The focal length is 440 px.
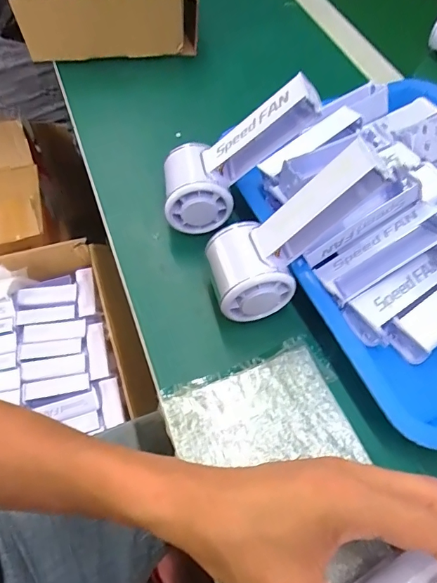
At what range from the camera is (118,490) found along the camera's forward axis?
0.252m

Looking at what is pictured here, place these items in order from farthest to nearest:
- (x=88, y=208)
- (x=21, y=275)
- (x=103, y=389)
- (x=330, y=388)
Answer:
(x=88, y=208)
(x=21, y=275)
(x=103, y=389)
(x=330, y=388)

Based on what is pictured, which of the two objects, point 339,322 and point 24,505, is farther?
point 339,322

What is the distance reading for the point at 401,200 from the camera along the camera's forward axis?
1.106 ft

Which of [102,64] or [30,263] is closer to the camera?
[102,64]

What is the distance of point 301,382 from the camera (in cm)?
32.8

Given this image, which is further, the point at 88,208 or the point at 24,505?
the point at 88,208

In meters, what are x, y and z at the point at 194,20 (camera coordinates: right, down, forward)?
(-0.028, -0.326, 0.535)

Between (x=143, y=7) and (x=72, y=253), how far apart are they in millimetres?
431

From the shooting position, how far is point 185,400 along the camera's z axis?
1.049 ft

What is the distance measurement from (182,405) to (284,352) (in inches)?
3.46

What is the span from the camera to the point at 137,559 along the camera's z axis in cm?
47.4

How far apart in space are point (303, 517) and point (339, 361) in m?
0.145

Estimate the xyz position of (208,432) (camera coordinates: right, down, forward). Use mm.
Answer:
(-7, 97, 307)

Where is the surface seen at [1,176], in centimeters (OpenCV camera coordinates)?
(-49.2, -26.1, 101.0)

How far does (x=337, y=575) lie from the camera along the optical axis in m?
0.265

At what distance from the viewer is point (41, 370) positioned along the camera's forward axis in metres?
0.722

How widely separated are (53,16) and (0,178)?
1.831ft

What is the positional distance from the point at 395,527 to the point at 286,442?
0.103m

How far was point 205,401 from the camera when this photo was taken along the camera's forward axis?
319 mm

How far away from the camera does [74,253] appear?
2.650 feet

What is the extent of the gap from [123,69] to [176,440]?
1.508 feet

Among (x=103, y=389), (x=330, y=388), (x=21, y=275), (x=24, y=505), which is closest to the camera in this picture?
(x=24, y=505)
